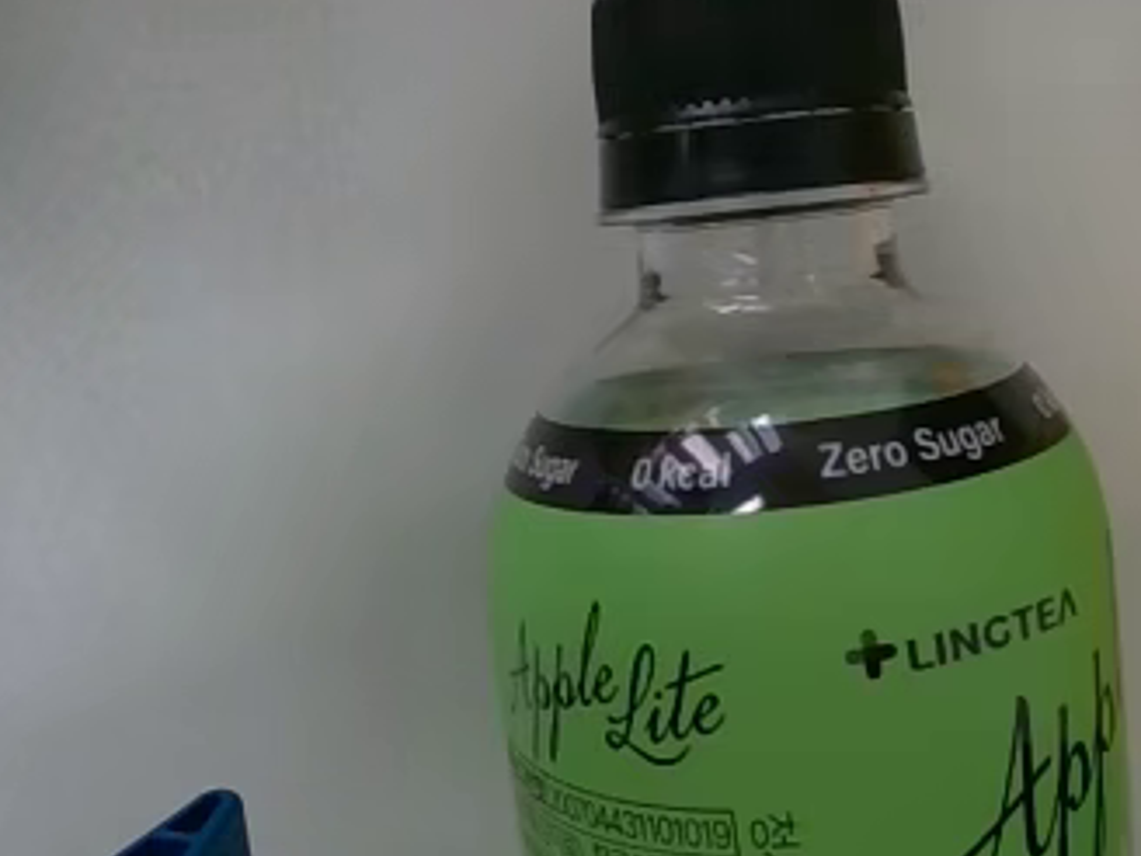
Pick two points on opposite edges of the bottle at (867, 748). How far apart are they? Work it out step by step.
Actual span ≈ 5.7 cm
Edges: (516, 770), (1121, 733)
Apparent span = √((1121 - 516)² + (770 - 733)²) = 606 px
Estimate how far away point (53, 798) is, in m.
0.160
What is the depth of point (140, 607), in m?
0.159
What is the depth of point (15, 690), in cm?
15.7
